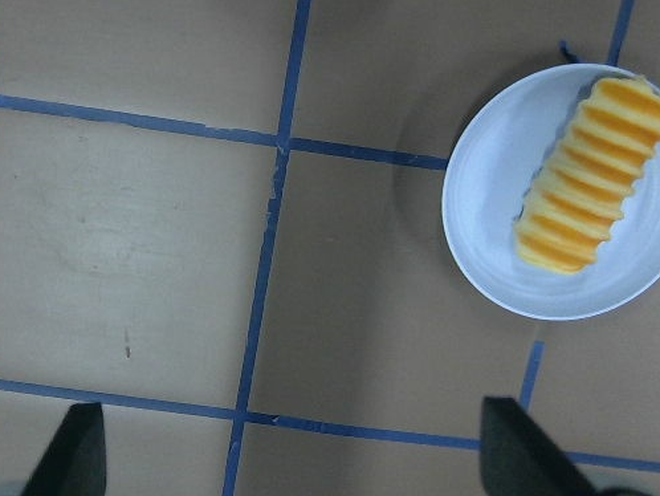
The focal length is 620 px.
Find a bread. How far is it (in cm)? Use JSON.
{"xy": [589, 190], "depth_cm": 45.7}
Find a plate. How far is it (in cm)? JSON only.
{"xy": [491, 203], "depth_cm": 49.8}
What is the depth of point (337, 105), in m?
0.482
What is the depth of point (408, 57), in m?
0.473
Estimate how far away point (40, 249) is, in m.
0.506
